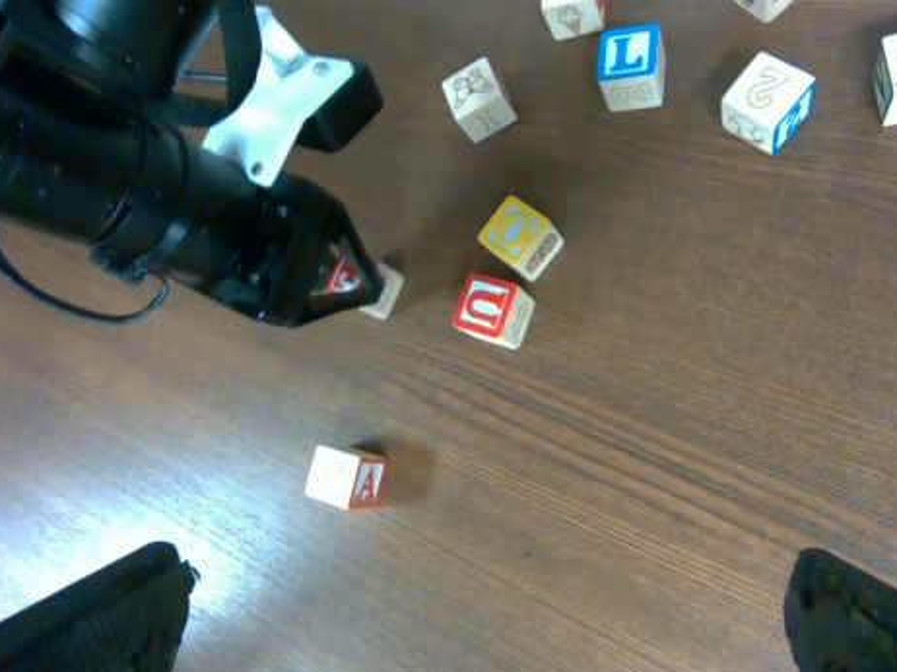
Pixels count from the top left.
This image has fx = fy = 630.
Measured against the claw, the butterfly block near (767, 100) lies right.
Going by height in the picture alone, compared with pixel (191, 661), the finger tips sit higher.
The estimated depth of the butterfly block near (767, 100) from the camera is 29.9 cm.
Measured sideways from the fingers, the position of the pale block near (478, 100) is 0.5 cm to the left.
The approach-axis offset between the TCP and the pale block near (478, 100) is 31.8 cm.
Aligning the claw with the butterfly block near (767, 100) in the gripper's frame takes 13.4 cm to the right and 5.5 cm up.
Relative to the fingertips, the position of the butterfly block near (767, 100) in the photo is higher.
